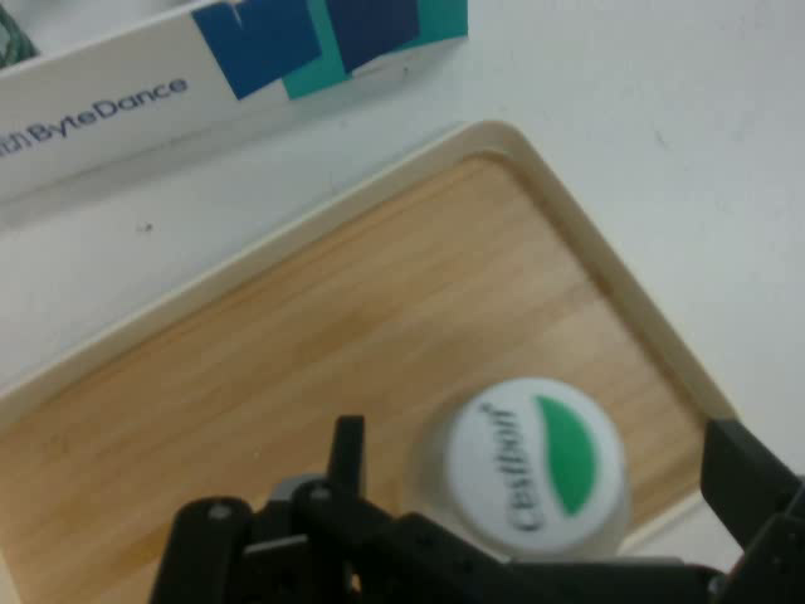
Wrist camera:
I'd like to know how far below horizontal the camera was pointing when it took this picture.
approx. 72°
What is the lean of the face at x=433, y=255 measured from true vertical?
approx. 90°
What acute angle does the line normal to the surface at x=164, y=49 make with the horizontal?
approx. 2°
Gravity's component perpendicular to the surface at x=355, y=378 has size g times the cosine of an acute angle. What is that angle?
approx. 0°
